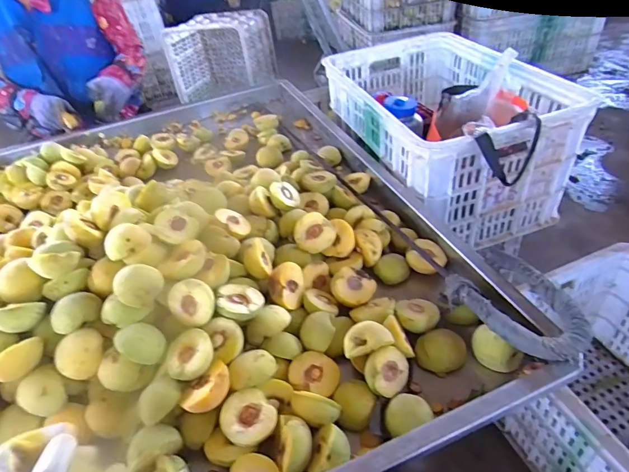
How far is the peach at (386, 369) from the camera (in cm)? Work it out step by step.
Endpoints: (389, 345), (389, 398)
Real span ≈ 6.4 cm
Span in pixels = 398 − 345 = 53 px
Focal length ≈ 420 px
Distance from the camera = focal length × real span ÷ span in pixels = 420 × 6.4 ÷ 53 = 50.7 cm
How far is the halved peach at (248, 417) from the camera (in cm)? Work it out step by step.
Endpoints: (247, 388), (247, 447)
Real span ≈ 6.5 cm
Span in pixels = 447 − 388 = 59 px
Distance from the camera = focal length × real span ÷ span in pixels = 420 × 6.5 ÷ 59 = 46.3 cm
